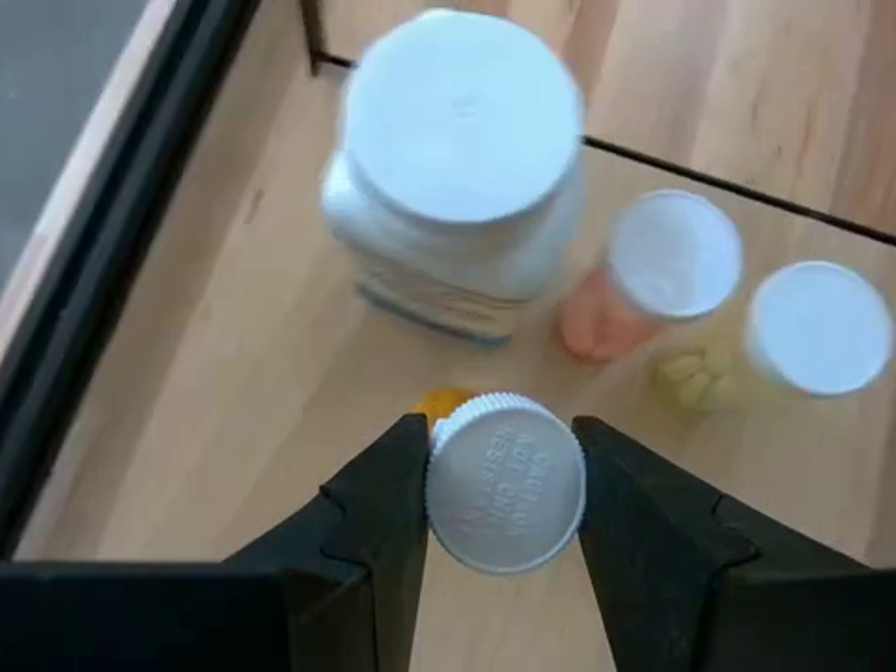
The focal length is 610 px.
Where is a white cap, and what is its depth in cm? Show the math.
Pixel: (508, 458)
Edge pixels: (505, 394), (505, 574)
Span in the image = 574 - 394 = 180 px
Physical span ≈ 2.7 cm
Depth = focal length * physical span / span in the image = 610 * 2.7 / 180 = 9.2 cm
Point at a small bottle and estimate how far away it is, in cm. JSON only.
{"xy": [661, 280], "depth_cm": 11.1}
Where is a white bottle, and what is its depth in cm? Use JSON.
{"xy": [454, 180], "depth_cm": 9.3}
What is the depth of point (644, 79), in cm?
22.9
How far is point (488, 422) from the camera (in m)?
0.091
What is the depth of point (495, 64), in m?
0.094
